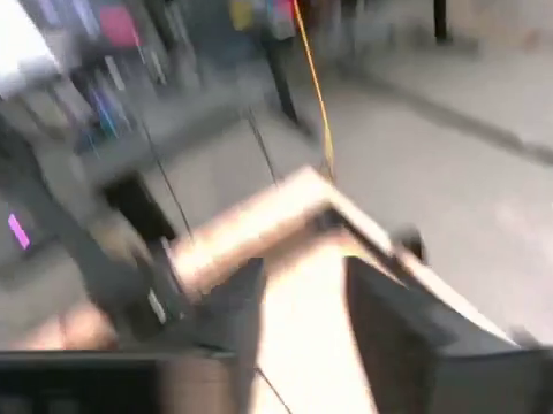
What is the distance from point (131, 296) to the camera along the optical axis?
0.533 m

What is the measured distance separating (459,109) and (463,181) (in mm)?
720

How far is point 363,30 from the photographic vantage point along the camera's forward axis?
11.474 ft

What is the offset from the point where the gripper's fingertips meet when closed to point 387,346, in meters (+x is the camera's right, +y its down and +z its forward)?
(0.014, 0.010, -0.033)

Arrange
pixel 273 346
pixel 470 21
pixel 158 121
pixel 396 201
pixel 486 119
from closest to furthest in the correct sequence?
pixel 273 346
pixel 158 121
pixel 396 201
pixel 486 119
pixel 470 21

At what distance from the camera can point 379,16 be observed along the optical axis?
348.0 centimetres

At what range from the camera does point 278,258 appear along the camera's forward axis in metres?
0.685

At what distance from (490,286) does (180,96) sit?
1.342 meters

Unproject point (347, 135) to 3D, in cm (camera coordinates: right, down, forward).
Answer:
(48.4, -49.4, 257.0)

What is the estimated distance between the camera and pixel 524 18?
308.7cm

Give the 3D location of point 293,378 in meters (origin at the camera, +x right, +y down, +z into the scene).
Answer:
(0.022, 0.235, 0.507)

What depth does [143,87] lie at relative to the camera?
115.8 cm

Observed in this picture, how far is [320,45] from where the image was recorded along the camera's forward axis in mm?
3453

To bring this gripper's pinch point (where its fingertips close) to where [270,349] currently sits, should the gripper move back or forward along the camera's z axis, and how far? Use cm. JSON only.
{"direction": "forward", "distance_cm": 44.2}

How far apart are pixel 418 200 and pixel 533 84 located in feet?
4.155

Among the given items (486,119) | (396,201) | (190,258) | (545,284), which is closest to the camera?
(190,258)

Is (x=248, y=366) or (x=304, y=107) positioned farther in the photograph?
(x=304, y=107)

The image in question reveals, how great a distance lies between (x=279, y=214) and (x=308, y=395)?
0.354 m

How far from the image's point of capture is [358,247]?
0.648 meters

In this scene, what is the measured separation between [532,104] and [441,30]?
1267 mm

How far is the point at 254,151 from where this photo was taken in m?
2.564

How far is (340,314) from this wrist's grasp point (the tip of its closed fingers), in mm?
482

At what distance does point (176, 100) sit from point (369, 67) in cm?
265.6

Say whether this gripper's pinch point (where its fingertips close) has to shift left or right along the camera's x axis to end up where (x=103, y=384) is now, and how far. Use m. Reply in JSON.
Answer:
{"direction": "left", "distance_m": 0.025}

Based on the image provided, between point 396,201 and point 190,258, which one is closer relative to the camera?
point 190,258

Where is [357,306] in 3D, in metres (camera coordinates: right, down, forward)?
(0.020, 0.025, 0.092)

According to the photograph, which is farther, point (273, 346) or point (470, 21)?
point (470, 21)
